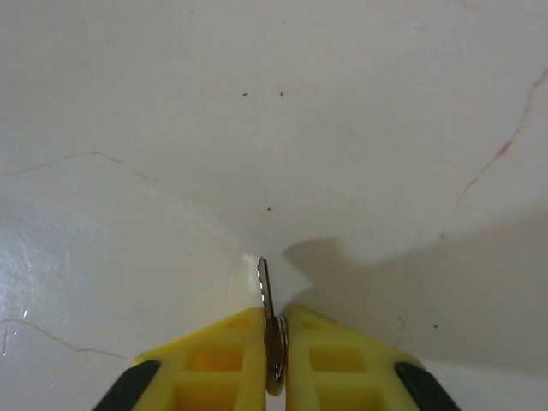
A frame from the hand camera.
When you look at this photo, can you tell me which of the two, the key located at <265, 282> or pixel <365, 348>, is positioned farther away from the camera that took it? Farther: the key located at <265, 282>
